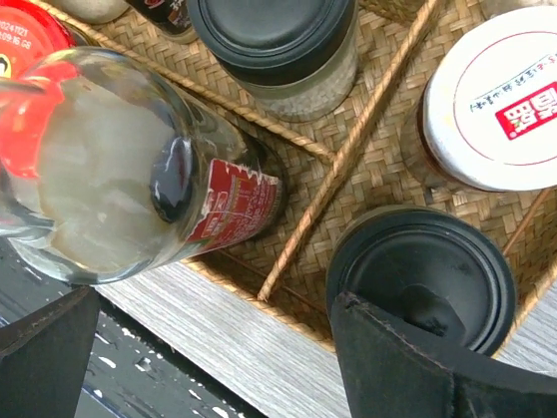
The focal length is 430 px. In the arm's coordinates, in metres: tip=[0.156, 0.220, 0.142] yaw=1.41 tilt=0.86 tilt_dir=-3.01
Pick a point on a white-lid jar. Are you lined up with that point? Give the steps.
White-lid jar: pixel (535, 95)
Going straight down, the gripper lands at: (278, 260)
Gap right in the picture ≈ 0.104 m
Gap up in the picture ≈ 0.069 m
Picture right, in the arm's axes = (cos(yaw), sin(yaw)) = (cos(1.41), sin(1.41)) = (0.160, 0.987)
Picture up, in the arm's axes = (-sin(yaw), cos(yaw)) = (-0.987, 0.160)
Move = gap right · picture right + gap up · picture up = 0.104 · (0.160, 0.987) + 0.069 · (-0.987, 0.160) = (-0.051, 0.114) m
Target = tip + move = (0.156, 0.220) + (-0.051, 0.114) = (0.105, 0.334) m
Distance to move = √((-0.051)² + 0.114²) = 0.125 m
Lined up (within 0.02 m)? 0.125 ≥ 0.02, so no
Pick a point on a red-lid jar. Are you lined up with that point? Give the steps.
Red-lid jar: pixel (1, 40)
Going straight down, the gripper lands at: (278, 260)
Gap right in the picture ≈ -0.078 m
Gap up in the picture ≈ 0.092 m
Picture right, in the arm's axes = (cos(yaw), sin(yaw)) = (cos(1.41), sin(1.41)) = (0.160, 0.987)
Picture up, in the arm's axes = (-sin(yaw), cos(yaw)) = (-0.987, 0.160)
Move = gap right · picture right + gap up · picture up = -0.078 · (0.160, 0.987) + 0.092 · (-0.987, 0.160) = (-0.103, -0.062) m
Target = tip + move = (0.156, 0.220) + (-0.103, -0.062) = (0.053, 0.158) m
Distance to move = √((-0.103)² + (-0.062)²) = 0.120 m
Lined up (within 0.02 m)? 0.120 ≥ 0.02, so no
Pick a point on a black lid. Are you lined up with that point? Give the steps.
Black lid: pixel (420, 279)
Going straight down, the gripper lands at: (278, 260)
Gap right in the picture ≈ 0.069 m
Gap up in the picture ≈ 0.007 m (measured in the arm's xy plane; from this camera angle, the point appears below the landing spot)
Picture right, in the arm's axes = (cos(yaw), sin(yaw)) = (cos(1.41), sin(1.41)) = (0.160, 0.987)
Picture up, in the arm's axes = (-sin(yaw), cos(yaw)) = (-0.987, 0.160)
Move = gap right · picture right + gap up · picture up = 0.069 · (0.160, 0.987) + 0.007 · (-0.987, 0.160) = (0.004, 0.069) m
Target = tip + move = (0.156, 0.220) + (0.004, 0.069) = (0.160, 0.289) m
Distance to move = √(0.004² + 0.069²) = 0.069 m
Lined up (within 0.02 m)? 0.069 ≥ 0.02, so no
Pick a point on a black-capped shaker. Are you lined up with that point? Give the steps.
Black-capped shaker: pixel (276, 40)
Going straight down, the gripper lands at: (278, 260)
Gap right in the picture ≈ 0.019 m
Gap up in the picture ≈ 0.091 m
Picture right, in the arm's axes = (cos(yaw), sin(yaw)) = (cos(1.41), sin(1.41)) = (0.160, 0.987)
Picture up, in the arm's axes = (-sin(yaw), cos(yaw)) = (-0.987, 0.160)
Move = gap right · picture right + gap up · picture up = 0.019 · (0.160, 0.987) + 0.091 · (-0.987, 0.160) = (-0.087, 0.033) m
Target = tip + move = (0.156, 0.220) + (-0.087, 0.033) = (0.069, 0.253) m
Distance to move = √((-0.087)² + 0.033²) = 0.093 m
Lined up (within 0.02 m)? 0.093 ≥ 0.02, so no
